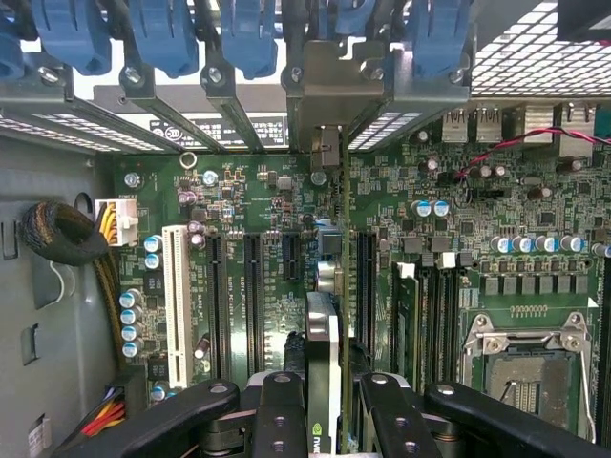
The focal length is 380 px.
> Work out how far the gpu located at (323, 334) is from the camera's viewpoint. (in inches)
Close to 5.1 inches.
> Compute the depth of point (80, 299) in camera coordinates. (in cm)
Its depth is about 18.2 centimeters.
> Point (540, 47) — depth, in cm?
That's 11.3 centimeters.
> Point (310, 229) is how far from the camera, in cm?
That's 20.7 centimeters.
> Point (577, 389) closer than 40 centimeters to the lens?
yep
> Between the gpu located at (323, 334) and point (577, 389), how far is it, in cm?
Approximately 18.7 centimeters.
